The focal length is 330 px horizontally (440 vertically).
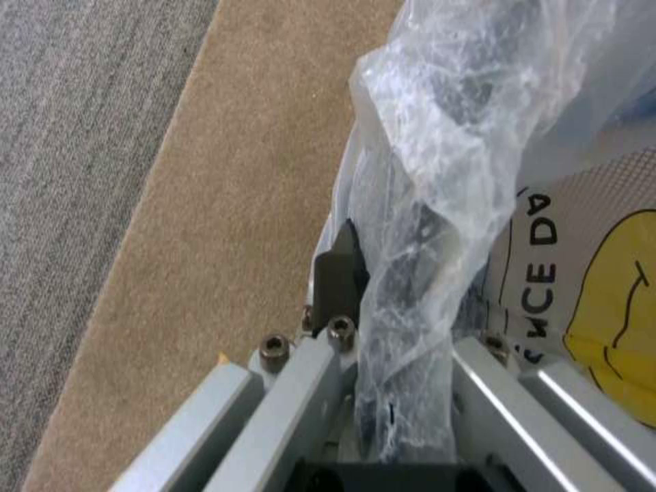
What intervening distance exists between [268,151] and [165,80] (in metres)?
0.169

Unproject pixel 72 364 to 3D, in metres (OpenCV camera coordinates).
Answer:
(-0.295, 0.101, 0.381)

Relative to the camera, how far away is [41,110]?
1.452 feet

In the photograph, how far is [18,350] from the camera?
0.387 metres

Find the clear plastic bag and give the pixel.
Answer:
(451, 137)

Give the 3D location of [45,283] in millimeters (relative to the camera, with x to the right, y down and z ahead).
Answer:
(-343, 32, 400)

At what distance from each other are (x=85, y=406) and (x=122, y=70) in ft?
1.073

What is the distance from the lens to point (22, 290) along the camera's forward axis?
1.312 ft

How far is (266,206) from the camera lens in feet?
1.319

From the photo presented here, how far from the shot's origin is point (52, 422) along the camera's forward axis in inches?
14.44

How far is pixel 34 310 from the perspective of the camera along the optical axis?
0.395m

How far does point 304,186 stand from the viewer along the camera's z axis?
1.329 feet

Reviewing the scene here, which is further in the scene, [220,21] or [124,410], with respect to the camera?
[220,21]

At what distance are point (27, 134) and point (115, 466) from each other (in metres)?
0.345

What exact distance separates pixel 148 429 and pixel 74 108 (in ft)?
1.092

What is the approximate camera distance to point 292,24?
452 millimetres
